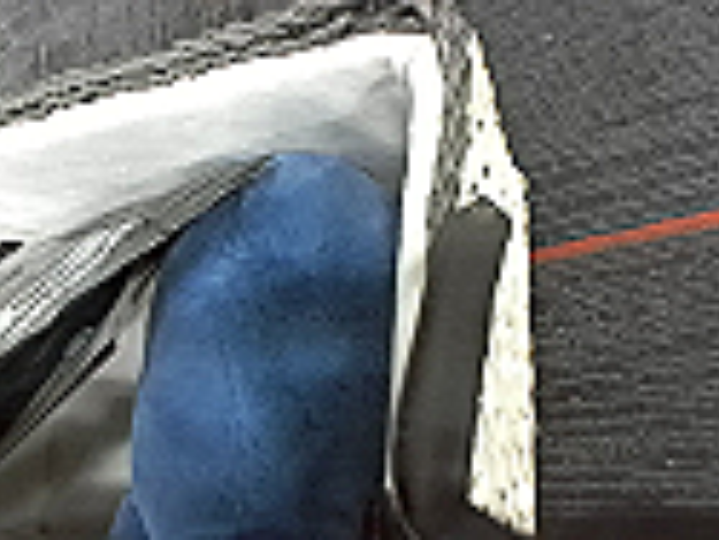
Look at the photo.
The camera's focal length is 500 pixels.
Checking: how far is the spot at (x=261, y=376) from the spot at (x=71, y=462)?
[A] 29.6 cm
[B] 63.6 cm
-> [A]
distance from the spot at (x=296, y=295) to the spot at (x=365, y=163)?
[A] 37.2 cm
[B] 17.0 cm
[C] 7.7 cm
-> [C]
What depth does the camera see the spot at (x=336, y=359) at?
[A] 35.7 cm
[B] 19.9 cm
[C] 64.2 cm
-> [B]
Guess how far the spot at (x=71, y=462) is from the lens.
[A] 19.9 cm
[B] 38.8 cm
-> [B]
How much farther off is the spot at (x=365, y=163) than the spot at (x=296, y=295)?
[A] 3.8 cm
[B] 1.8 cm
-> [A]
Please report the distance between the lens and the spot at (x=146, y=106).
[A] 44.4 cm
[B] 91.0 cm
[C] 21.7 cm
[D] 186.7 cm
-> [C]
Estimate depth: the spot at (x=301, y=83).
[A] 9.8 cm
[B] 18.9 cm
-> [B]
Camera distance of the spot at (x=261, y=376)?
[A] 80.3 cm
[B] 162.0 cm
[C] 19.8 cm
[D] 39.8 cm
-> [C]
